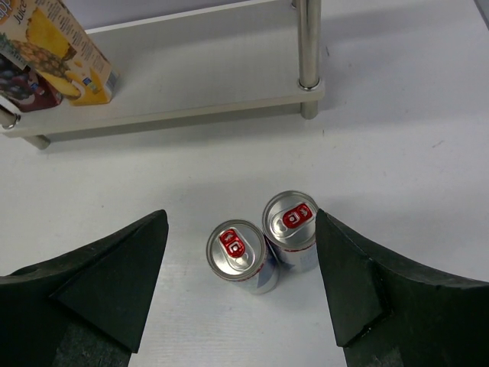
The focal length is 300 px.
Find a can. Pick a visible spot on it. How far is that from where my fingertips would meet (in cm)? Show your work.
Where the fingertips would meet: pixel (240, 219), depth ~ 14.9 cm
Can: pixel (240, 256), depth ~ 24.7 cm
Ahead = object depth - fingertip depth = 24.7 - 14.9 = 9.8 cm
Right of the fingertips ~ -0.3 cm
Down from the fingertips ~ 4.3 cm
Straight-line distance = sqrt(ahead**2 + right**2 + down**2) = sqrt(9.8**2 + (-0.3)**2 + 4.3**2) = 10.7 cm
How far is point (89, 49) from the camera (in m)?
0.40
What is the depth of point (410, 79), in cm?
44.5
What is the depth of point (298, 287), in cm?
35.2
